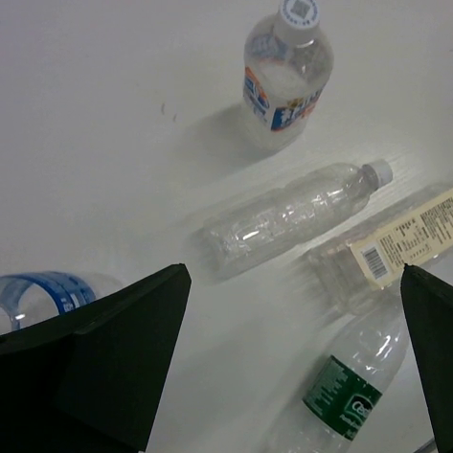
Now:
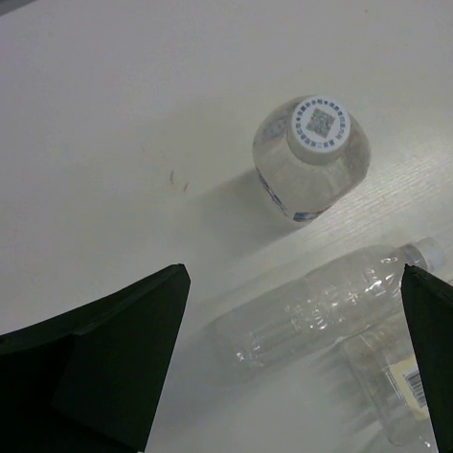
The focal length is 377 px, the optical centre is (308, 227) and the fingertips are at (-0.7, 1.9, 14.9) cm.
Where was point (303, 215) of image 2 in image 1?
[281, 112]
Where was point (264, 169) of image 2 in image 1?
[253, 66]
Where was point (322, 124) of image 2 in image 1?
[301, 9]
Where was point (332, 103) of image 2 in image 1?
out of view
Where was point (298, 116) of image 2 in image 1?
[284, 3]
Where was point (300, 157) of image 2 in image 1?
[284, 40]
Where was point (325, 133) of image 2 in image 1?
[303, 15]
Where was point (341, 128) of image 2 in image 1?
[314, 14]
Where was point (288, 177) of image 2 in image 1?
[272, 70]
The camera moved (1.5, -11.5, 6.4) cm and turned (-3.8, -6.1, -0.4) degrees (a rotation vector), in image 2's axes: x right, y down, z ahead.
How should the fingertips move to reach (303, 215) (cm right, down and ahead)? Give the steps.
Same point in image 1: (281, 112)
Lens distortion: small
With the camera's turn undone = (281, 112) rotated by (3.8, 6.1, 0.4) degrees = (322, 84)
Disparity in y = 84 − 215 = -131 px
Pixels from centre = 84 − 227 = -143 px
Depth = (focal length × move down − pixels from centre × move ahead) / disparity = (377 × (-11.5) − (-143) × 6.4) / (-131) = (-4335.5 − (-915.2)) / (-131) = -3420.3 / (-131) = 26.1 cm
Right of the camera = (x − centre x) × depth / focal length = (303 − 308) × 26.1 / 377 = -0.3 cm
Down from the camera = (y − centre y) × depth / focal length = (215 − 227) × 26.1 / 377 = -0.8 cm
From the fingertips = (right, down, depth) − fingertips = (-0.3, -0.8, 26.1) − (-0.7, 1.9, 14.9) = (0.4, -2.7, 11.2) cm
If I closed now, would that point be between the fingertips? no
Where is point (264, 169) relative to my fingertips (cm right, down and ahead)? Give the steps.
Same point in image 1: (253, 66)
Lens distortion: small
With the camera's turn undone = (253, 66) rotated by (3.8, 6.1, 0.4) degrees = (294, 37)
Disparity in y = 37 − 169 = -132 px
Pixels from centre = 37 − 227 = -190 px
Depth = (focal length × move down − pixels from centre × move ahead) / disparity = (377 × (-11.5) − (-190) × 6.4) / (-132) = (-4335.5 − (-1216)) / (-132) = -3119.5 / (-132) = 23.6 cm
Right of the camera = (x − centre x) × depth / focal length = (264 − 308) × 23.6 / 377 = -2.8 cm
Down from the camera = (y − centre y) × depth / focal length = (169 − 227) × 23.6 / 377 = -3.6 cm
From the fingertips = (right, down, depth) − fingertips = (-2.8, -3.6, 23.6) − (-0.7, 1.9, 14.9) = (-2.1, -5.5, 8.7) cm
If I closed now, would that point be between the fingertips? no
